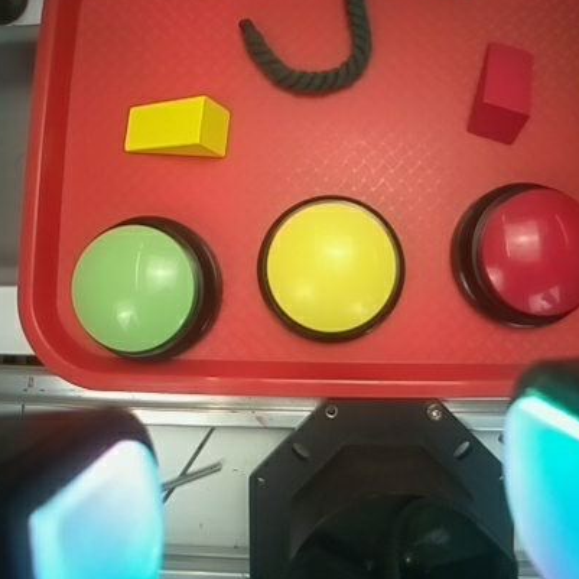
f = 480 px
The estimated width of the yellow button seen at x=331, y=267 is 79 mm.
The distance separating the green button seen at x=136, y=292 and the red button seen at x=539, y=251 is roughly 224 mm.
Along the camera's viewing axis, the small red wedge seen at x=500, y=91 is 287 mm out.
